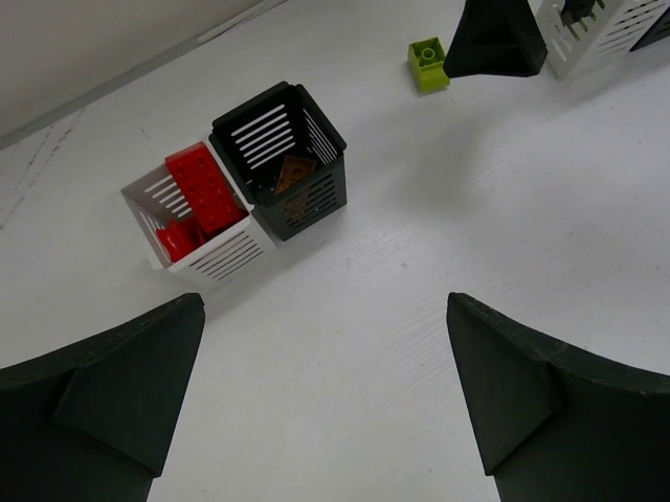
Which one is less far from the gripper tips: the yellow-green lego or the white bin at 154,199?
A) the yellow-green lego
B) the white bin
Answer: B)
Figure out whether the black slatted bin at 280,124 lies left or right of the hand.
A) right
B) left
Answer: B)
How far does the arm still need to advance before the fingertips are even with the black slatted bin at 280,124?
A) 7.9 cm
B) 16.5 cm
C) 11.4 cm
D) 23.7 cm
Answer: D)
